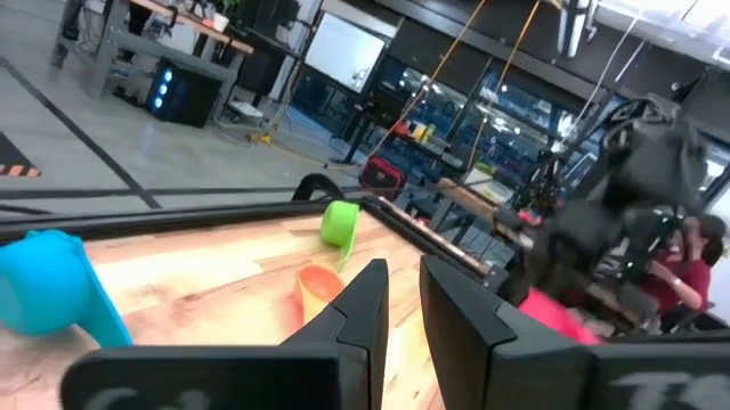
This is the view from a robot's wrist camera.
Operator: is point <480, 55> nearer to camera compared to point <103, 78>
Robot: no
Operator: is point <326, 374> nearer to camera compared to point <524, 98>
Robot: yes
Operator: is point <632, 211> nearer to camera compared to point <124, 42>
Robot: yes
Operator: What distance is point <361, 107> from the camera at? Give it in feet.
Robot: 13.4
Operator: Measure point <103, 78> to point <632, 211>, straight line. Give it in feet.
Robot: 12.4
